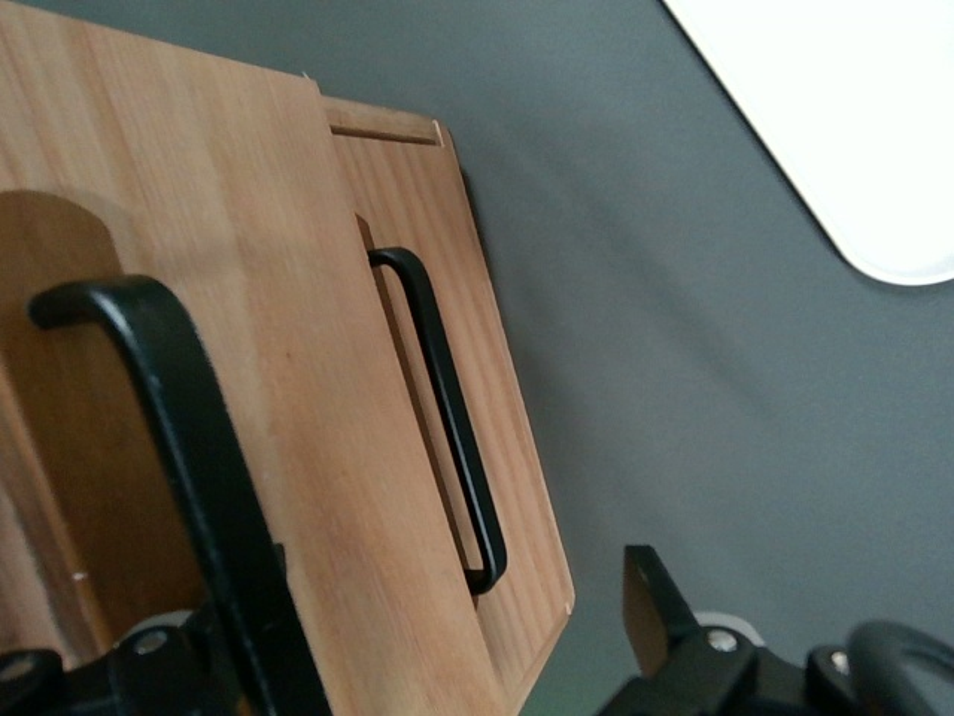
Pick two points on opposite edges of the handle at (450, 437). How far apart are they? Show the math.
True size ~ 16.1 cm
Edges: (393, 248), (494, 582)
Size in pixels = sqrt((494 - 393)**2 + (582 - 248)**2) = 349 px
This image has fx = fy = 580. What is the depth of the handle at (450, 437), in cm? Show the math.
Depth = focal length * true size / size in pixels = 580 * 16.1 / 349 = 26.8 cm
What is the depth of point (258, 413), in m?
0.163
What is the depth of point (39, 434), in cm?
11.9
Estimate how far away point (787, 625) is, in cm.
35.0
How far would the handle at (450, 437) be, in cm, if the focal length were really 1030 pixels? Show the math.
Depth = focal length * true size / size in pixels = 1030 * 16.1 / 349 = 47.5 cm
